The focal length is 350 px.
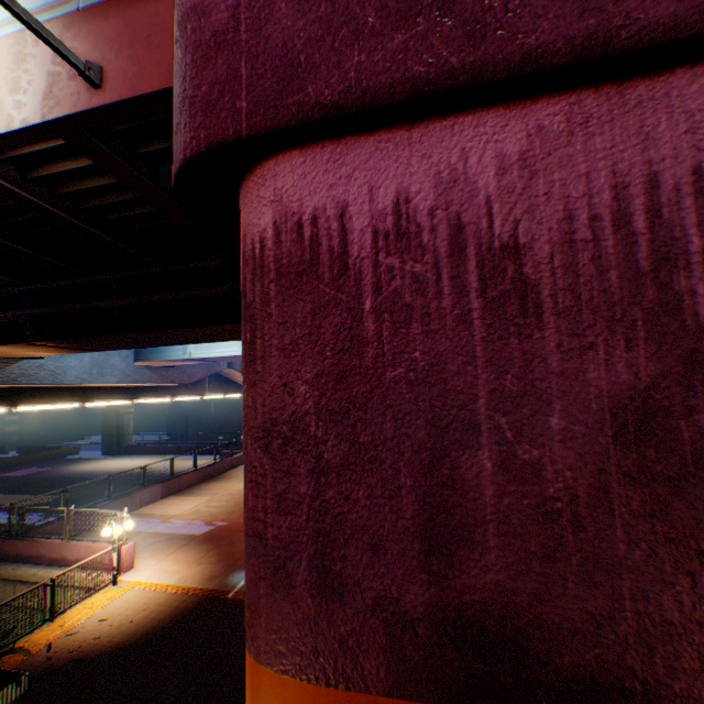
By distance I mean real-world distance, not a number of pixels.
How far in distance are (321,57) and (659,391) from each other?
7.72 ft

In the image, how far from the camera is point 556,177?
1673 mm

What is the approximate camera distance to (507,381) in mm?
1646

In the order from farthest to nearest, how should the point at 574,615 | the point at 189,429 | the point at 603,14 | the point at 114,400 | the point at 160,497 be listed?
the point at 189,429
the point at 160,497
the point at 114,400
the point at 603,14
the point at 574,615

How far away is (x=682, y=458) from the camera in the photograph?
1.47 m

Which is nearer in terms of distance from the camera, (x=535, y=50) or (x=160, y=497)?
(x=535, y=50)

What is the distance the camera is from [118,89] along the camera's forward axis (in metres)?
3.36

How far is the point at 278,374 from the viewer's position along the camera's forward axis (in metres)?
1.94

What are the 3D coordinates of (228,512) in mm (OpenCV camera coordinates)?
(-6586, 8518, 18734)

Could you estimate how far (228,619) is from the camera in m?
9.88

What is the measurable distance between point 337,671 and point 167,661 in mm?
9912

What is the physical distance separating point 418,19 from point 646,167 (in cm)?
134

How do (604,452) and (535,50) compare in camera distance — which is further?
(535,50)

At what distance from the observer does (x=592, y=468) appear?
154cm

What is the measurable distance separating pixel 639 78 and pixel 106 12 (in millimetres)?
4683

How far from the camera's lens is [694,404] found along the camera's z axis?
1.47 metres

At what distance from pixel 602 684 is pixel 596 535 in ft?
1.96

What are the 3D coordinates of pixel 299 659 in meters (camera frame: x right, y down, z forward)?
(-0.26, 1.55, 1.77)

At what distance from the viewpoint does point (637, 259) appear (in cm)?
157

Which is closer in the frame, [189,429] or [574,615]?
[574,615]

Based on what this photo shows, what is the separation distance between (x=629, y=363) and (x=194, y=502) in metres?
23.5

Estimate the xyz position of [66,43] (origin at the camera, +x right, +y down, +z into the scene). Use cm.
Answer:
(-290, -313, 357)

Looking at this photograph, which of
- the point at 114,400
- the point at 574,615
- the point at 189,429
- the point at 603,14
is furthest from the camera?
the point at 189,429
